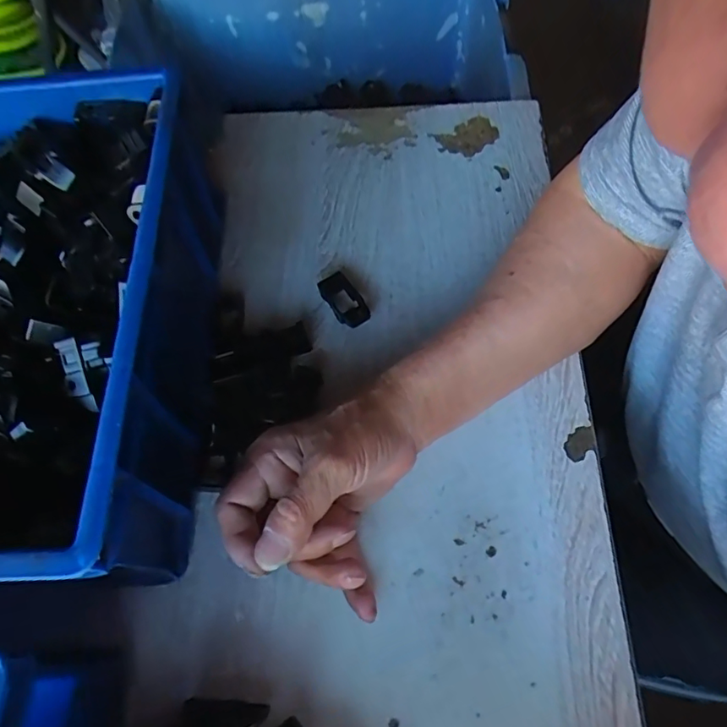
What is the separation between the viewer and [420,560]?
1.118 feet

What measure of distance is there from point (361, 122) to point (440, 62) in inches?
18.43

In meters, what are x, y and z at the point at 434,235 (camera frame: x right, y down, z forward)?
(0.062, -0.111, 0.458)

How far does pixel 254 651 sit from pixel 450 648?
0.119 meters

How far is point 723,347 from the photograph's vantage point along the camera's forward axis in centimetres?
26.6

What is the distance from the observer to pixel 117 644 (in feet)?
1.041

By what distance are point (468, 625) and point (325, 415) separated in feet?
0.512

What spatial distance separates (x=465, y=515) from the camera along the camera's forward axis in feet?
1.156

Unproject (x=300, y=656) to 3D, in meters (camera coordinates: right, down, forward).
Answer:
(-0.038, 0.177, 0.320)

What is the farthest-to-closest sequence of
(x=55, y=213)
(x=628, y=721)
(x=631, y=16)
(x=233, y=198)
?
(x=631, y=16) → (x=233, y=198) → (x=55, y=213) → (x=628, y=721)

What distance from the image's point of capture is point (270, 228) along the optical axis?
475 millimetres

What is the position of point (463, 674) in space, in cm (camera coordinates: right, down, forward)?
(5.9, 18.3, 31.2)

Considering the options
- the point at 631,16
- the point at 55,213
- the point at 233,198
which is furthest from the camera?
the point at 631,16

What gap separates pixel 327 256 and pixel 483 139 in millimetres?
191

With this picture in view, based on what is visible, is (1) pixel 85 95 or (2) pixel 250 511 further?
(1) pixel 85 95

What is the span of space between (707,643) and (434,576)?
0.332 meters

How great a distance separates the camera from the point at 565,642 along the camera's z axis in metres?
0.317

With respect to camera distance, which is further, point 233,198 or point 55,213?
point 233,198

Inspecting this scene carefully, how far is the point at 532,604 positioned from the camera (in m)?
0.326

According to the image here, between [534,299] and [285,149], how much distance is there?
0.293 metres

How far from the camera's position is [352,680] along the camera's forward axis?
12.30 inches

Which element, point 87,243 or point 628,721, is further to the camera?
point 87,243

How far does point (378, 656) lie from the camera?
31.7cm
